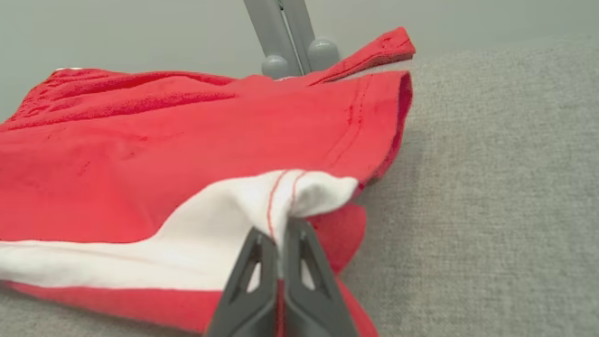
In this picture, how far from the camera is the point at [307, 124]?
Its depth is about 0.178 meters.
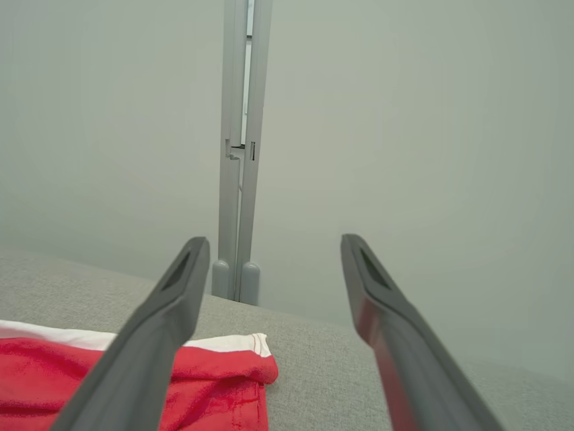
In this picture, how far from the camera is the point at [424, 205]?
Its depth is about 0.608 meters.
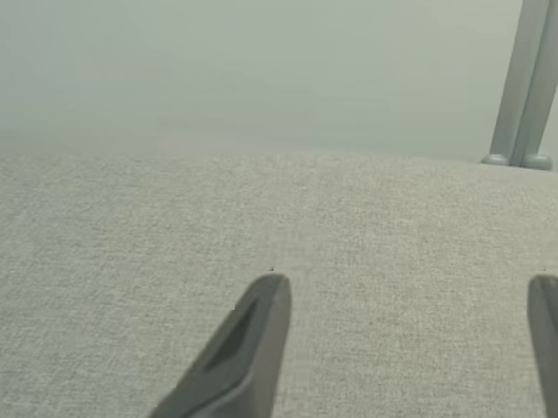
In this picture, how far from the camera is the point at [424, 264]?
Its depth is about 0.322 meters.
